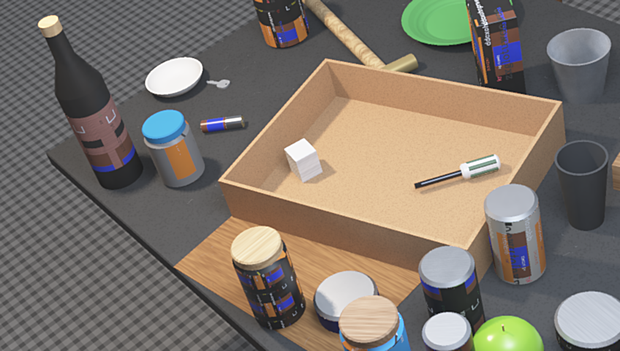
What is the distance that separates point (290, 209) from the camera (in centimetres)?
142.9

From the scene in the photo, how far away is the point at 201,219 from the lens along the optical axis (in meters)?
1.546

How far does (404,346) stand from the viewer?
114.8 cm

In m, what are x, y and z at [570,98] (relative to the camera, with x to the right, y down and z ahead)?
(0.390, -0.115, 1.535)

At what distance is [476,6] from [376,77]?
19.5 cm

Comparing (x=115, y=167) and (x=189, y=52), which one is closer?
(x=115, y=167)

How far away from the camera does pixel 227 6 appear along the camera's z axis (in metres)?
3.517

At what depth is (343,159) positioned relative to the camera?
1.566 m

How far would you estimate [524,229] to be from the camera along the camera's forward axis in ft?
4.063

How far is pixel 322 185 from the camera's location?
1.533 metres

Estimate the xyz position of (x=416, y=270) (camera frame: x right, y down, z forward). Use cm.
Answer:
(14.1, 12.7, 136.2)

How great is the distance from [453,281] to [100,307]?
1570 millimetres

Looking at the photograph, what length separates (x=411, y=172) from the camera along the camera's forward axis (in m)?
1.508

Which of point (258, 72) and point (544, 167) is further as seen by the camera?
point (258, 72)

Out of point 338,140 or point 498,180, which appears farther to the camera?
point 338,140

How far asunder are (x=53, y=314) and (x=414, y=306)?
1504mm

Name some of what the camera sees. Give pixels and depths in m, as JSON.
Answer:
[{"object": "cup", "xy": [583, 186], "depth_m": 1.286}]

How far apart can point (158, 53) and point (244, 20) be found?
307 mm
